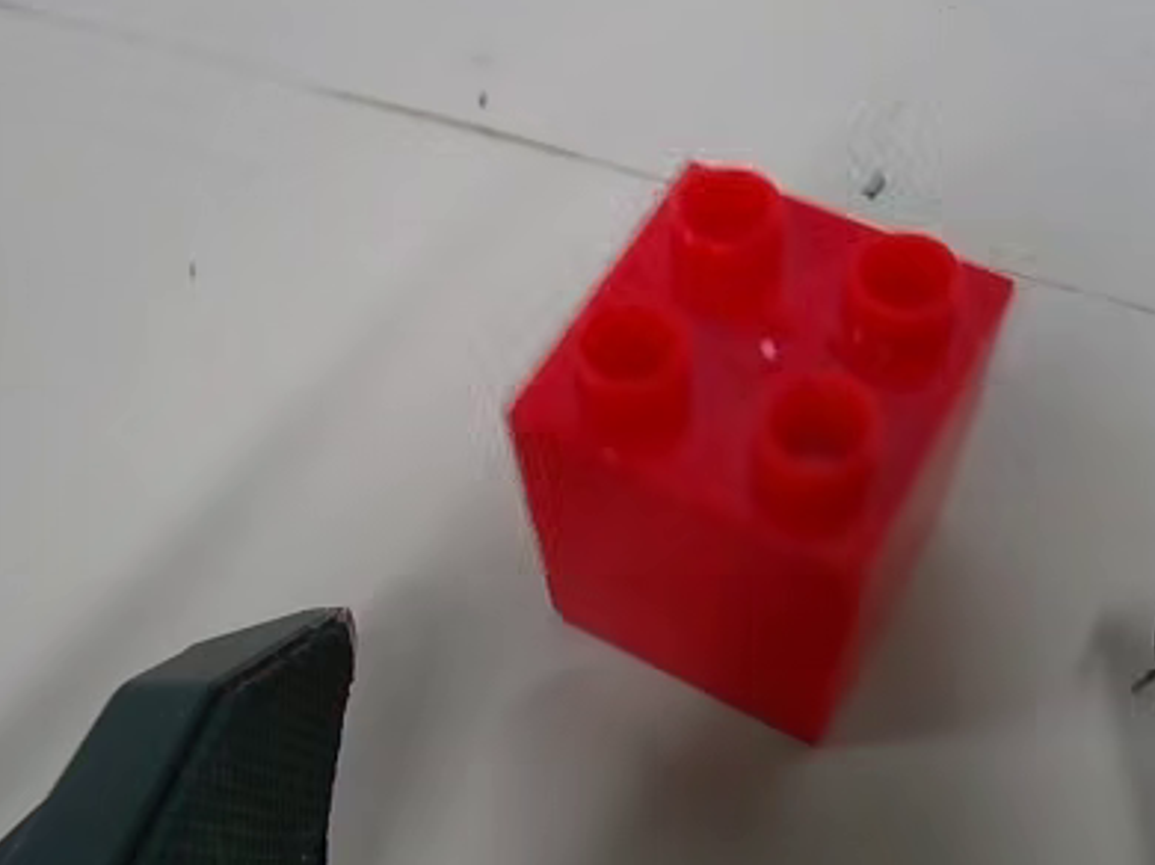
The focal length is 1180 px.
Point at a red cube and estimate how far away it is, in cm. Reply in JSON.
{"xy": [738, 431], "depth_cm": 8.9}
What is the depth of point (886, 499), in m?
0.087
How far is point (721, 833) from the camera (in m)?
0.106
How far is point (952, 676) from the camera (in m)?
0.113
